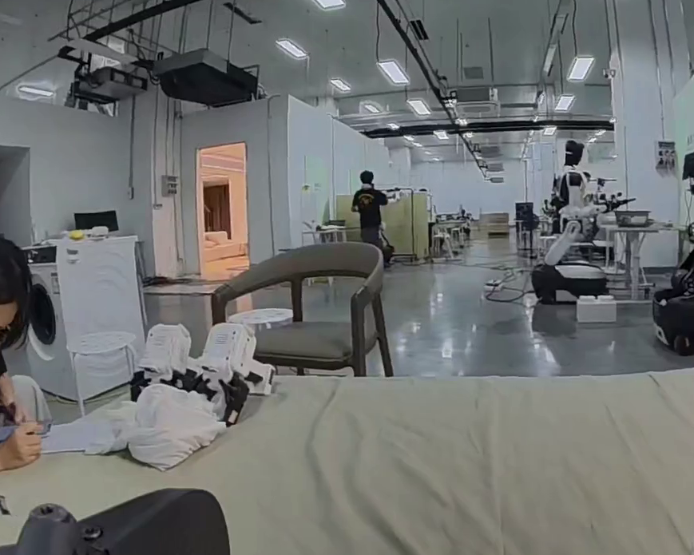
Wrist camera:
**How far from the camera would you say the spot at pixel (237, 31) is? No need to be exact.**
22 feet.

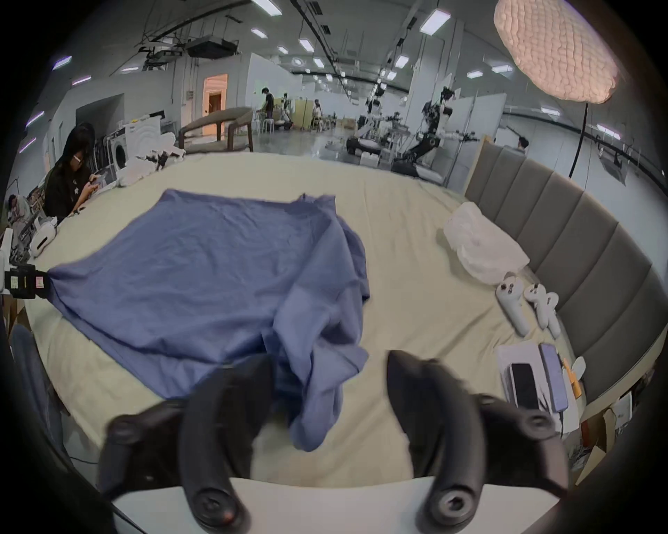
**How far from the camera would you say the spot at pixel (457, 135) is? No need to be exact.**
6 feet.

